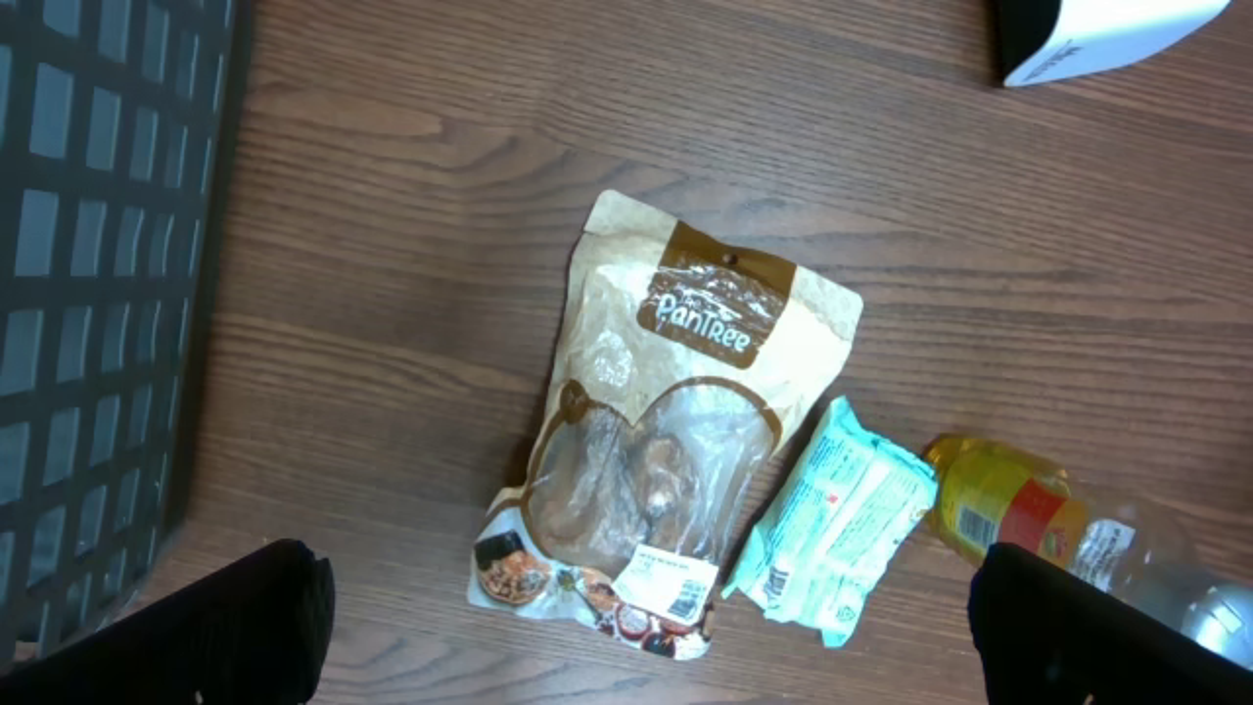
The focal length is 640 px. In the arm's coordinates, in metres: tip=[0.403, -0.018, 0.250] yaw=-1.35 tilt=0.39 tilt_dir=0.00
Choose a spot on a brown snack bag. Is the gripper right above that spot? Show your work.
Brown snack bag: pixel (707, 329)
Going straight down, the gripper lands at: (588, 385)
Gap right in the picture ≈ 0.063 m
Gap up in the picture ≈ 0.028 m
Picture right, in the arm's axes = (cos(yaw), sin(yaw)) = (cos(-1.35), sin(-1.35)) = (0.219, -0.976)
Picture up, in the arm's axes = (-sin(yaw), cos(yaw)) = (0.976, 0.219)
Move = gap right · picture right + gap up · picture up = 0.063 · (0.219, -0.976) + 0.028 · (0.976, 0.219) = (0.041, -0.055) m
Goal = tip + move = (0.403, -0.018) + (0.041, -0.055) = (0.444, -0.073) m
Length of the move = √(0.041² + (-0.055)²) = 0.069 m
Lined up (within 0.02 m)? 0.069 ≥ 0.02, so no
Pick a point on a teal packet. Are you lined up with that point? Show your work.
Teal packet: pixel (850, 506)
Going straight down, the gripper lands at: (588, 385)
Gap right in the picture ≈ 0.140 m
Gap up in the picture ≈ -0.064 m
Picture right, in the arm's axes = (cos(yaw), sin(yaw)) = (cos(-1.35), sin(-1.35)) = (0.219, -0.976)
Picture up, in the arm's axes = (-sin(yaw), cos(yaw)) = (0.976, 0.219)
Move = gap right · picture right + gap up · picture up = 0.140 · (0.219, -0.976) + (-0.064) · (0.976, 0.219) = (-0.032, -0.151) m
Goal = tip + move = (0.403, -0.018) + (-0.032, -0.151) = (0.371, -0.169) m
Length of the move = √((-0.032)² + (-0.151)²) = 0.154 m
Lined up (within 0.02 m)? 0.154 ≥ 0.02, so no
